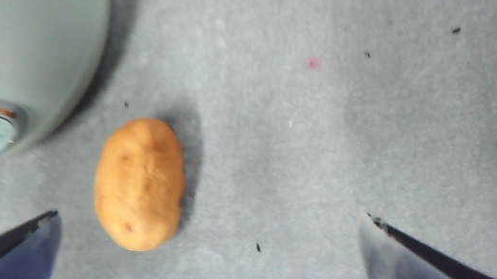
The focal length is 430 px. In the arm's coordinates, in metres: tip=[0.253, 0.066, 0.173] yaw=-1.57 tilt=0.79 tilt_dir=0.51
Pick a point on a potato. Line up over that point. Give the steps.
Potato: at (140, 182)
Where the gripper would land: (329, 250)
Offset right in the image ≈ -0.112 m
Offset up in the image ≈ 0.042 m
Image right, in the arm's axes = (cos(yaw), sin(yaw)) = (cos(-1.57), sin(-1.57)) = (0.001, -1.000)
Image up, in the arm's axes = (-sin(yaw), cos(yaw)) = (1.000, 0.001)
Move = offset right × image right + offset up × image up = -0.112 × (0.001, -1.000) + 0.042 × (1.000, 0.001) = (0.042, 0.112) m
New position = tip + move = (0.253, 0.066) + (0.042, 0.112) = (0.295, 0.178) m
Distance to move = √(0.042² + 0.112²) = 0.120 m
Lined up to begin with (within 0.02 m)? 0.120 ≥ 0.02, so no
